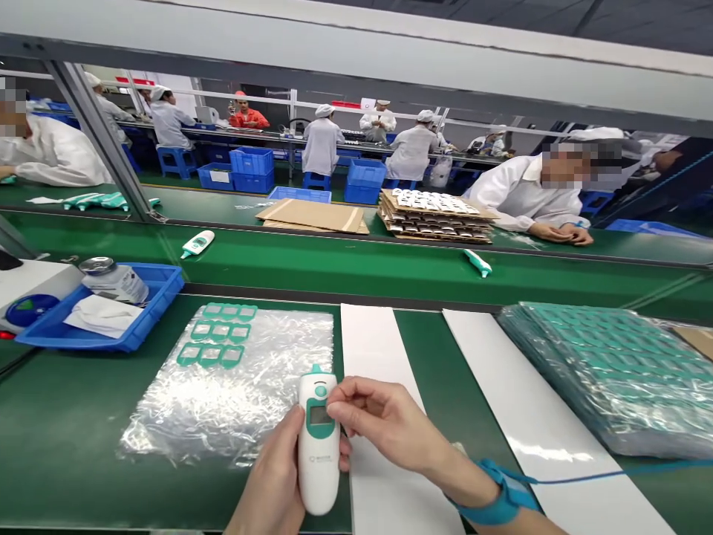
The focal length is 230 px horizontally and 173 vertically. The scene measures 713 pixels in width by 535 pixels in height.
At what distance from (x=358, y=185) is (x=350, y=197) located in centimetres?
22.3

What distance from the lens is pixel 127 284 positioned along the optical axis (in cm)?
34.3

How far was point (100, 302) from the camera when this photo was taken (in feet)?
1.087

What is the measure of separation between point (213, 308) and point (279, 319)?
122 millimetres

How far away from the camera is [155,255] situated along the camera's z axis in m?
0.811

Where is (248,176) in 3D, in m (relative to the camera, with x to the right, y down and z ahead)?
(-1.301, -1.456, 2.607)

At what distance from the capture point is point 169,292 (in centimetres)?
38.3

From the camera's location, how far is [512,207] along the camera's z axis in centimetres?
124.1

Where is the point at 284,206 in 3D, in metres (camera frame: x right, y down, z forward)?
(-0.271, -0.305, 0.833)

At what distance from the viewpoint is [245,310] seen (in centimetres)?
39.7

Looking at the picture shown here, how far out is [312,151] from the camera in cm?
281.5

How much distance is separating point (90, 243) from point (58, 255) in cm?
25.4

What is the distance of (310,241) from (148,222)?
0.528 metres

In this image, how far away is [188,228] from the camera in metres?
0.690

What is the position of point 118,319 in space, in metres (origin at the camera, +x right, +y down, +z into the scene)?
(-0.398, 0.117, 0.335)

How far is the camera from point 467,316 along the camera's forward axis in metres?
0.540

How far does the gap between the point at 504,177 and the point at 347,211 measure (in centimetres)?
73.9

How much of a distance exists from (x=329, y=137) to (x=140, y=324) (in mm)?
3229
